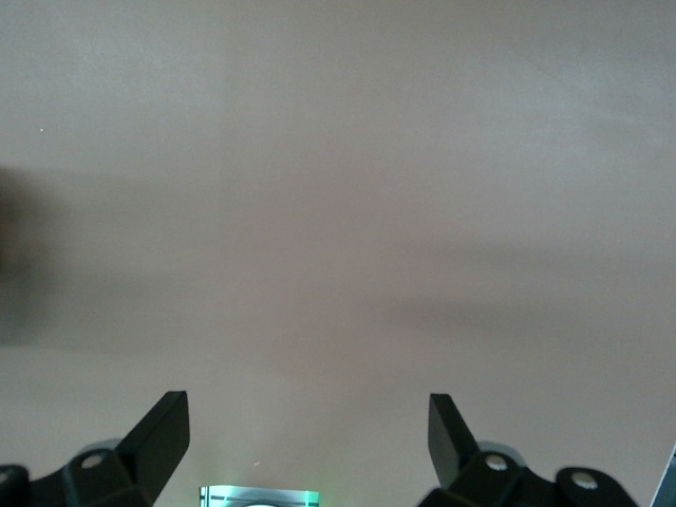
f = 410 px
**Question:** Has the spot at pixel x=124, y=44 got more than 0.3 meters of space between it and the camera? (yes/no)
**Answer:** Yes.

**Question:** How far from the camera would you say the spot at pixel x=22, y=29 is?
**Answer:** 0.469 meters.

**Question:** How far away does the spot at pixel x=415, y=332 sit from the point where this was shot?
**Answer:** 0.593 meters.

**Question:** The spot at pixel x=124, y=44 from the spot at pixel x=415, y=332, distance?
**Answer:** 0.525 meters.

